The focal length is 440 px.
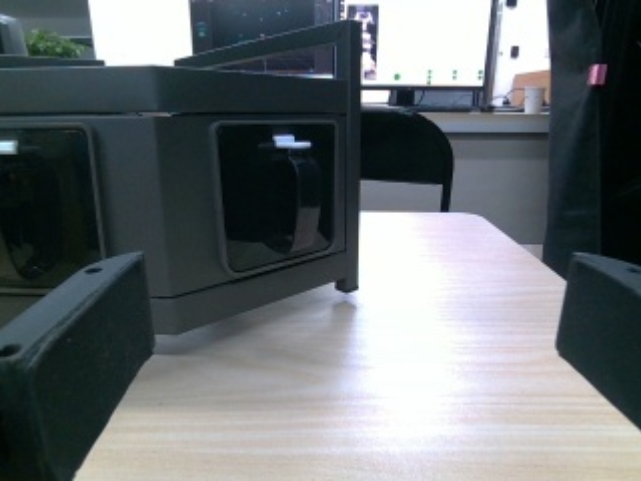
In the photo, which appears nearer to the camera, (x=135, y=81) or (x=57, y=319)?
(x=57, y=319)

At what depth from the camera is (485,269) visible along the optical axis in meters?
0.37

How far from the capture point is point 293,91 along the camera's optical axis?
0.23m

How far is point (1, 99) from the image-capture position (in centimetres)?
19.6

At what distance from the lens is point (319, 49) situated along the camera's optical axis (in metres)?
0.27

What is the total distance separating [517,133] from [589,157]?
39.6 centimetres

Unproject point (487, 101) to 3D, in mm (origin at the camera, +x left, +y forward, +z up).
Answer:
(-672, 1766, 560)

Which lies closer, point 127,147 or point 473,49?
point 127,147

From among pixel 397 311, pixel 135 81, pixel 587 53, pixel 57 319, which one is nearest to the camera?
pixel 57 319

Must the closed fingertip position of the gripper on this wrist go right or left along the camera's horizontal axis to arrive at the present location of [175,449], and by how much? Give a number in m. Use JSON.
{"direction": "left", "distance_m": 0.063}

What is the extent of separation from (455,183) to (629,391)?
5.449ft

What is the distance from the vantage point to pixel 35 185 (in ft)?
0.66

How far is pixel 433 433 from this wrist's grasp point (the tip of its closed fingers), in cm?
10.4

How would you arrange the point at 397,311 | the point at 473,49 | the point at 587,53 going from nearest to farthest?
1. the point at 397,311
2. the point at 587,53
3. the point at 473,49

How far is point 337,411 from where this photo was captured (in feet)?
0.62

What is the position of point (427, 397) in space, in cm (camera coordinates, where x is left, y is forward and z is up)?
(-4.9, 20.0, -7.2)

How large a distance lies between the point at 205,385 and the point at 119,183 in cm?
10.3

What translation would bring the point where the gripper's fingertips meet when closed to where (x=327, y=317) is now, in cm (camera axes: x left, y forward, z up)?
(0.2, 16.8, -4.3)

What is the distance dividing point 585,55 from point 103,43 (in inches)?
149.37

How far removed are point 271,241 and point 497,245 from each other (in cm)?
28.5

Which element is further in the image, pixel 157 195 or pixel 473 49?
pixel 473 49

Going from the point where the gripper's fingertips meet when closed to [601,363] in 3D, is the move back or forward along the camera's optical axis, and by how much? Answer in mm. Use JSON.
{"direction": "back", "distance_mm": 27}

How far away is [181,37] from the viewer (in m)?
3.60

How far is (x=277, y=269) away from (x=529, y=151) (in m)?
1.59

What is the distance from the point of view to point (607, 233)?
1.25m

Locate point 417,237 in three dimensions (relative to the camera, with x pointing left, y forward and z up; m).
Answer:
(-0.102, 0.462, 0.003)

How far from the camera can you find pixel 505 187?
164.0 centimetres
